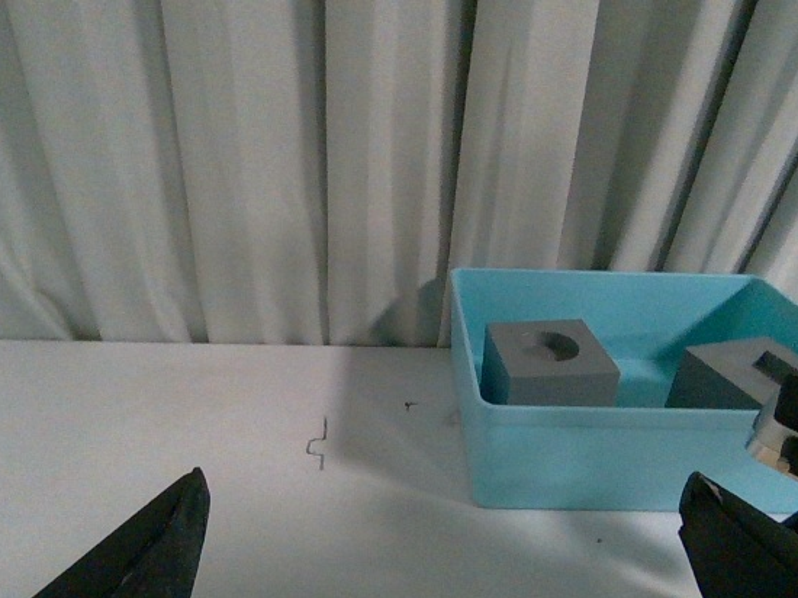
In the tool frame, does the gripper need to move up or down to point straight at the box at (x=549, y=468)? down
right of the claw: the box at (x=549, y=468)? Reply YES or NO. YES
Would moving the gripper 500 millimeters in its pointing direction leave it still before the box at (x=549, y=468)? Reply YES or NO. NO
